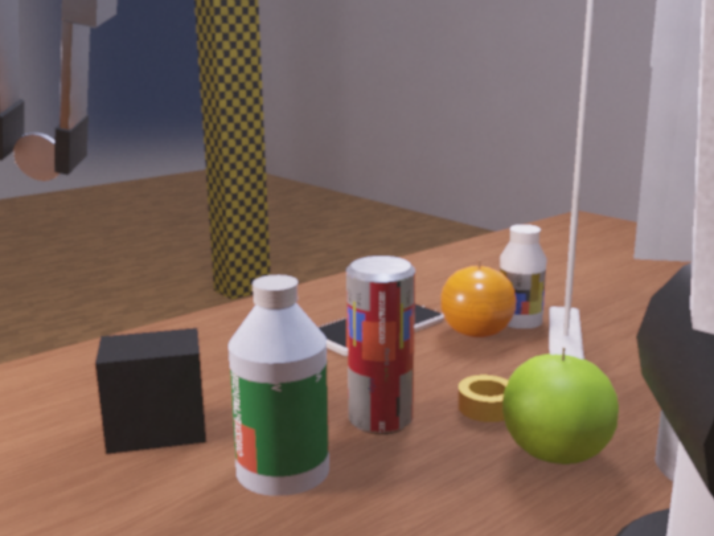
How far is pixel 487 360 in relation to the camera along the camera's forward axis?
74.9cm

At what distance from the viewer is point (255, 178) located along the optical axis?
2.833 metres

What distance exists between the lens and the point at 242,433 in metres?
0.535

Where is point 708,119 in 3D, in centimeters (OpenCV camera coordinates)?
(15.0, -6.3, 33.3)

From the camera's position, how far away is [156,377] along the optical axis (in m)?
0.581

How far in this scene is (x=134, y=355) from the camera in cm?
58.0

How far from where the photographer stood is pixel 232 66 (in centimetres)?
266.5

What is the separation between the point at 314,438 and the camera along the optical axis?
0.537 meters

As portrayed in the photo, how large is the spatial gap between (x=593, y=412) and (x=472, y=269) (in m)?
0.275

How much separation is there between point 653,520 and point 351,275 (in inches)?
10.28

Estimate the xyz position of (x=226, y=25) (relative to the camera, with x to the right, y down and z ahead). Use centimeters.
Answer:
(-44.3, -82.2, 261.6)

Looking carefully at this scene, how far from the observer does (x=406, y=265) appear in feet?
1.955

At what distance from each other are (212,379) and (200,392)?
4.81 inches

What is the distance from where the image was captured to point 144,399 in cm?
58.4

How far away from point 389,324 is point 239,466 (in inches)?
5.88

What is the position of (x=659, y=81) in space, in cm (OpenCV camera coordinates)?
(26.3, -16.3, 67.9)
